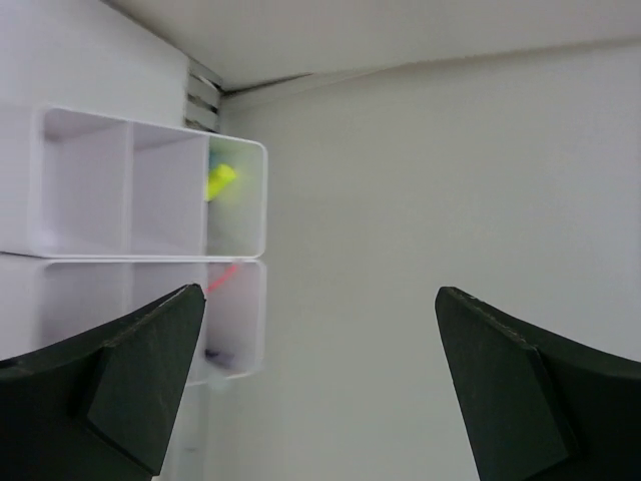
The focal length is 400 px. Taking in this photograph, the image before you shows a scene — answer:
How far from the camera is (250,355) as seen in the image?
335mm

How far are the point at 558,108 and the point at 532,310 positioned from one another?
0.621 feet

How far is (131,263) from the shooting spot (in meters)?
0.270

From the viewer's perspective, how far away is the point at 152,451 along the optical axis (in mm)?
108

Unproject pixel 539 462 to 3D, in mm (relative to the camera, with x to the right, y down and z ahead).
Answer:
(45, 45, 79)

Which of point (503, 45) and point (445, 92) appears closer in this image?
point (503, 45)

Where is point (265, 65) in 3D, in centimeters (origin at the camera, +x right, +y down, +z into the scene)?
(-6.0, -20.3, 46.1)

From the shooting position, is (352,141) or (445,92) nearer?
(445,92)

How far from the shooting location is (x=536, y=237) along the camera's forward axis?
0.368 meters

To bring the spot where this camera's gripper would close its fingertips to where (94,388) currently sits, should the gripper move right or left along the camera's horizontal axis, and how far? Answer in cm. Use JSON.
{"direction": "left", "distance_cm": 4.6}

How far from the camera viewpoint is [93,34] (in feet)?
1.084

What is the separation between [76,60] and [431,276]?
0.377 m

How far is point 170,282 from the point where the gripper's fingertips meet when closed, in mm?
192

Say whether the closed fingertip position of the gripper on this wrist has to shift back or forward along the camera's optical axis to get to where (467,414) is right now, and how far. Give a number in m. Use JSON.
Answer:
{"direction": "back", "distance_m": 0.031}

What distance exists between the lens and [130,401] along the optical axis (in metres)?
0.095

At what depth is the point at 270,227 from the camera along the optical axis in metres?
0.504

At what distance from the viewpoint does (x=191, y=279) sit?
304 millimetres

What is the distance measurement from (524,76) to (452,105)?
7.0 centimetres

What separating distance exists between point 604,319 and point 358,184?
26.8cm

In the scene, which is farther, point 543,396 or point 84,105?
point 84,105

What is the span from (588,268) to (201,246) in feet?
1.094

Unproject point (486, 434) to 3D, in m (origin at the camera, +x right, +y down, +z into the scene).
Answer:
(0.045, 0.052, 0.104)

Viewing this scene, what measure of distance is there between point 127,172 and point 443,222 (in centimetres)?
29.7

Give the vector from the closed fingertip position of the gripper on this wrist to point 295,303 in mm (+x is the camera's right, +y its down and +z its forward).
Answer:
(-26, 58, 334)

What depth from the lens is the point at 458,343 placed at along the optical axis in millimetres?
124

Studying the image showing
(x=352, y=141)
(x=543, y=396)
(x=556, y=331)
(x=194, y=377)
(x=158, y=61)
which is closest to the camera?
(x=543, y=396)

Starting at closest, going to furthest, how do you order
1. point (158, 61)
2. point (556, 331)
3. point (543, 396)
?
1. point (543, 396)
2. point (556, 331)
3. point (158, 61)
